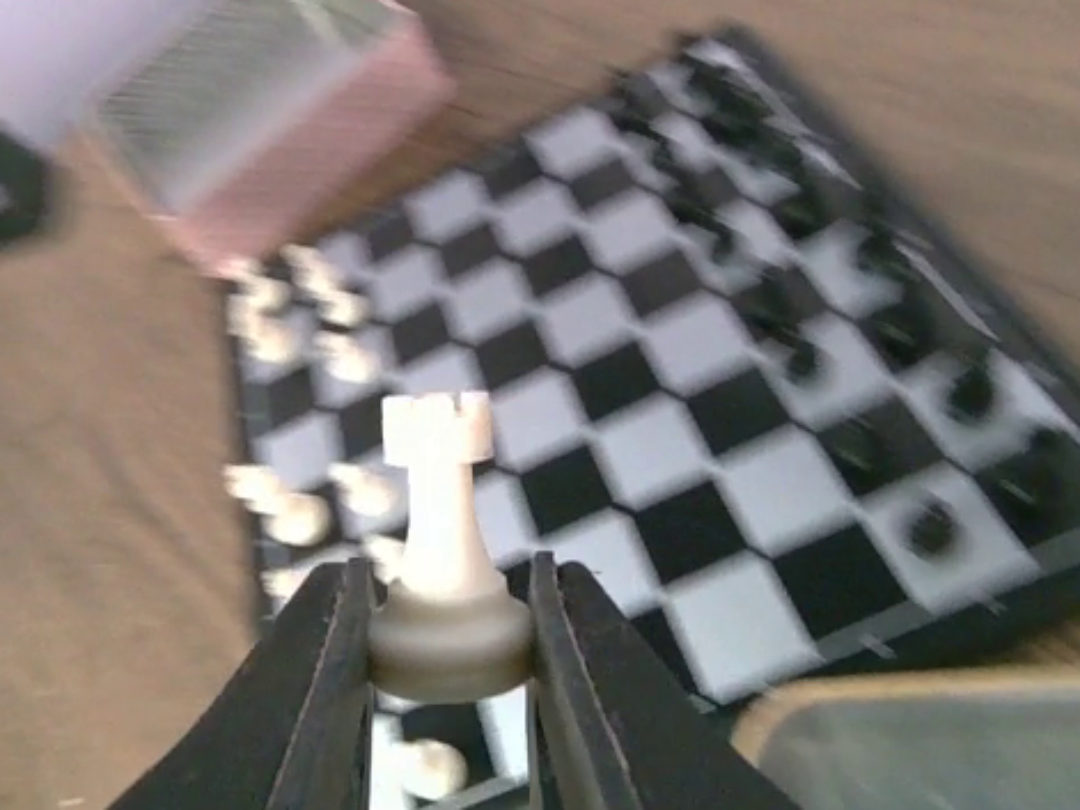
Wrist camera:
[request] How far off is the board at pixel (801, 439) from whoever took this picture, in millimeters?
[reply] Estimated at 286 mm.
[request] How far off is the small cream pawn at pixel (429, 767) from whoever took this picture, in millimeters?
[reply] Estimated at 266 mm.
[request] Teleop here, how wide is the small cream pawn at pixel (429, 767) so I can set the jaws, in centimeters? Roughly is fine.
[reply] The small cream pawn at pixel (429, 767): about 2 cm.
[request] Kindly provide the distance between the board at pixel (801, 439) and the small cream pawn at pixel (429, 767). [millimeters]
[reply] It comes to 154 mm.
